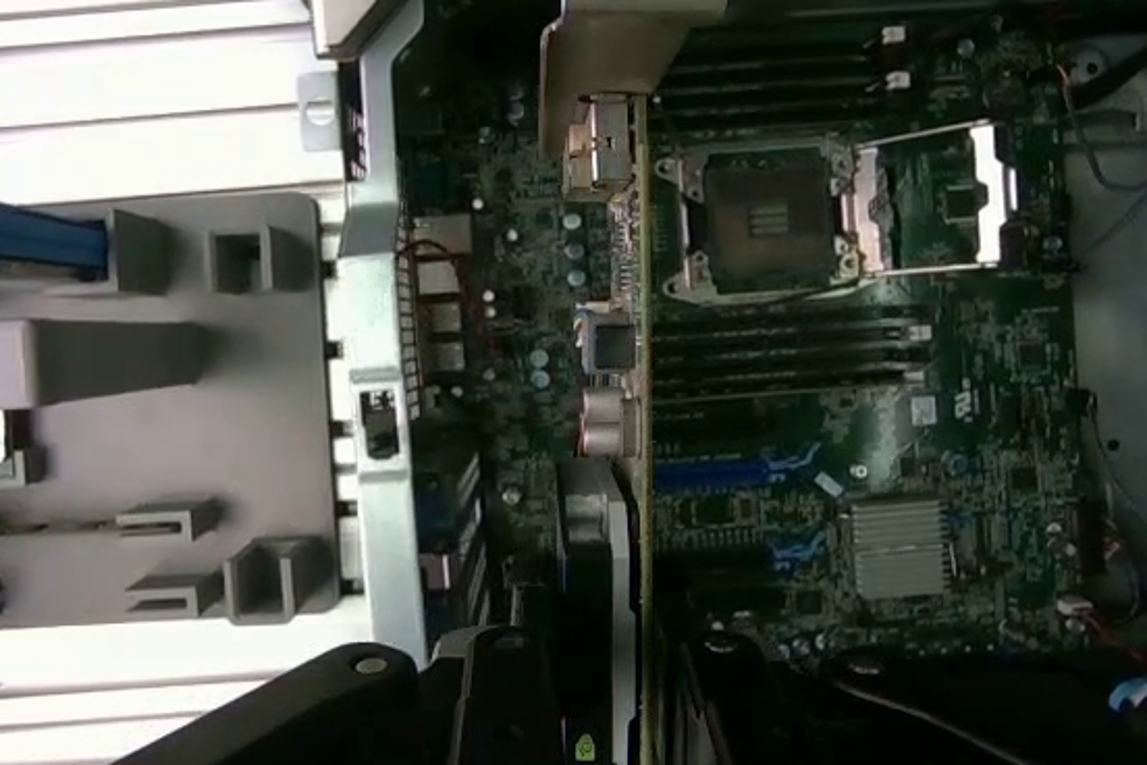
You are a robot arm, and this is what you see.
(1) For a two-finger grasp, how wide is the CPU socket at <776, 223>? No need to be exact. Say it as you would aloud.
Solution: nine centimetres
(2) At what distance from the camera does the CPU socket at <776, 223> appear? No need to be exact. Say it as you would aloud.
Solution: thirty-eight centimetres
